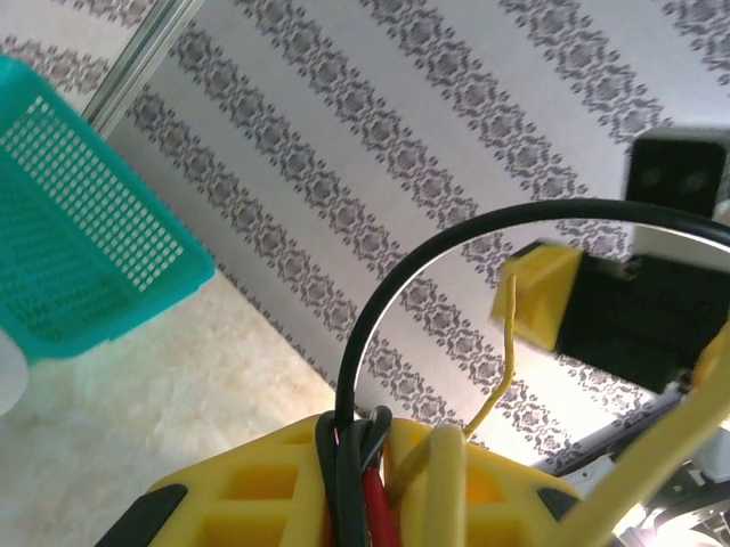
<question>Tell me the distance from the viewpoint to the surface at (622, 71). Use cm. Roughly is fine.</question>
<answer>~60 centimeters</answer>
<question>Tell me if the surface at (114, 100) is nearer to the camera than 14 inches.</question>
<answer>nope</answer>
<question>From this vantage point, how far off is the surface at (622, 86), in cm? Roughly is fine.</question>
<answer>~61 centimeters</answer>
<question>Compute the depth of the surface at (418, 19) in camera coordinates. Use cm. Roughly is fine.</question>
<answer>~64 centimeters</answer>
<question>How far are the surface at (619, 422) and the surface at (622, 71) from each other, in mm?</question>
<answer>~554 millimeters</answer>
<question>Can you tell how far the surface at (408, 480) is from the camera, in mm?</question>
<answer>~69 millimeters</answer>
